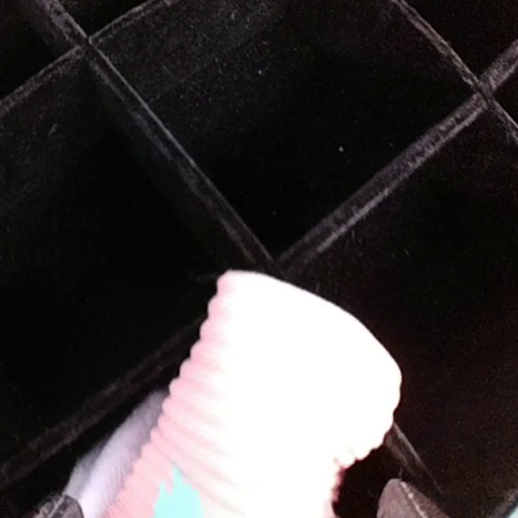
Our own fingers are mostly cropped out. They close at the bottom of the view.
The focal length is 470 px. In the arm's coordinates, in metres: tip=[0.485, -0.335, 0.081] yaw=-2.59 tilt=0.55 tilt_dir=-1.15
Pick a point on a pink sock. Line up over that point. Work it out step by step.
Pink sock: pixel (282, 396)
Spot straight below the gripper: (231, 511)
Error right in the picture ≈ 0.008 m
Error up in the picture ≈ 0.028 m
Picture right, in the arm's axes = (cos(yaw), sin(yaw)) = (cos(-2.59), sin(-2.59)) = (-0.852, -0.524)
Picture up, in the arm's axes = (-sin(yaw), cos(yaw)) = (0.524, -0.852)
Move = error right × picture right + error up × picture up = 0.008 × (-0.852, -0.524) + 0.028 × (0.524, -0.852) = (0.008, -0.028) m
Goal = tip + move = (0.485, -0.335) + (0.008, -0.028) = (0.493, -0.363) m
Length of the move = √(0.008² + (-0.028)²) = 0.029 m
Already lined up (within 0.02 m)? 0.029 ≥ 0.02, so no
